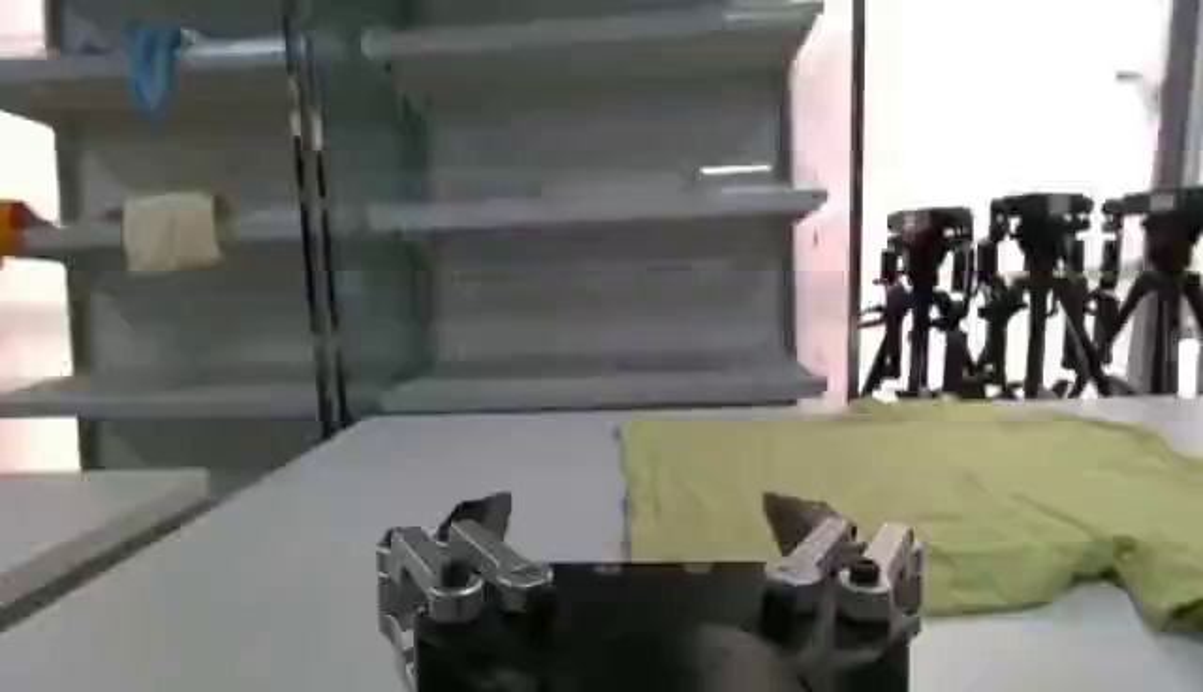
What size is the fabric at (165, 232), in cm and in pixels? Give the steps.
Real span ≈ 19.5 cm
Endpoints: (125, 238), (222, 225)
Span in the image = sqrt((222 - 125)^2 + (238 - 225)^2) = 98 px
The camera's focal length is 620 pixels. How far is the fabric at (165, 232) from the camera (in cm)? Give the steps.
Distance = focal length * real span / span in the image = 620 * 19.5 / 98 = 123.4 cm
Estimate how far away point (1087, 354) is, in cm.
134.7
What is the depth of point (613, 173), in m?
1.55
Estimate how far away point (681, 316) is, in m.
1.55
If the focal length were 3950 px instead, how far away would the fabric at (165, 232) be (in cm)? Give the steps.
Distance = focal length * real span / span in the image = 3950 * 19.5 / 98 = 786.0 cm
